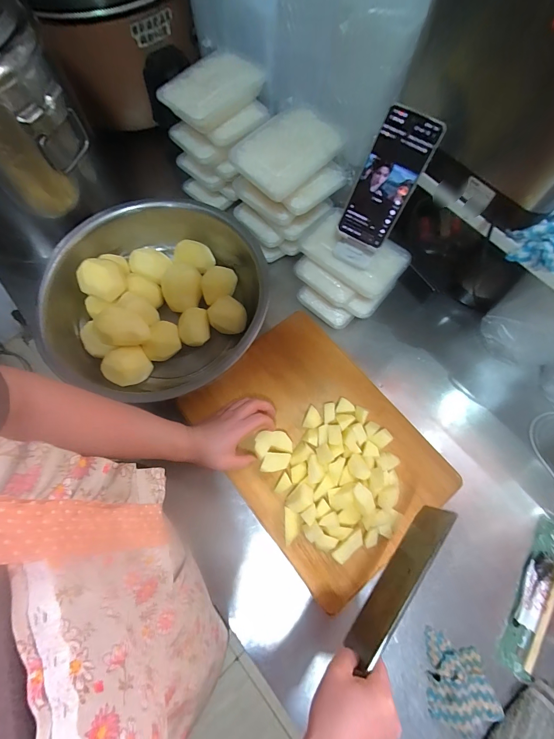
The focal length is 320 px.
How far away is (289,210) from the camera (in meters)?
0.524

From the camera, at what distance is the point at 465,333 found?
640 mm

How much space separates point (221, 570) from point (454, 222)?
0.722 m

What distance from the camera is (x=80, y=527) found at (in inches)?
7.78

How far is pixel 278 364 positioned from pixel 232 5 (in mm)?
651

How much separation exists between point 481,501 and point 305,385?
1.108 ft

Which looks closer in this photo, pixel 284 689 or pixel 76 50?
pixel 284 689

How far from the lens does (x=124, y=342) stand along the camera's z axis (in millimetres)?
546

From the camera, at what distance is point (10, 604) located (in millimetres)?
149

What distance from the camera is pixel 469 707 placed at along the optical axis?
0.422m

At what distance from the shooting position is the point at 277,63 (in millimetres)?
547

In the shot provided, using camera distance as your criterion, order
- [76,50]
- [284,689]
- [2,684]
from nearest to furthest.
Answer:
[2,684] → [284,689] → [76,50]

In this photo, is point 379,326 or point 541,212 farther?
point 379,326

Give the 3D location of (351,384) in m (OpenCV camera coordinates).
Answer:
(0.135, 0.027, 0.583)

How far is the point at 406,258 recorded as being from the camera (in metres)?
0.541

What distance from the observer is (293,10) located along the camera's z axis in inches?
18.08

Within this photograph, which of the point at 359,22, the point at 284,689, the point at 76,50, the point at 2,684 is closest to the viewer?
the point at 2,684

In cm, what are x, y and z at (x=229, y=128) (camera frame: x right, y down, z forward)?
(-8.2, -41.5, 55.6)

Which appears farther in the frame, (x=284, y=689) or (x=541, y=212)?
(x=284, y=689)

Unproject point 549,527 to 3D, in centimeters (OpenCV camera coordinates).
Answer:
(42.6, 24.6, 50.4)

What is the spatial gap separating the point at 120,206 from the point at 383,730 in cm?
79.2

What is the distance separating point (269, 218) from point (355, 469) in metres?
0.453

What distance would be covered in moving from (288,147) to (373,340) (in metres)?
0.359
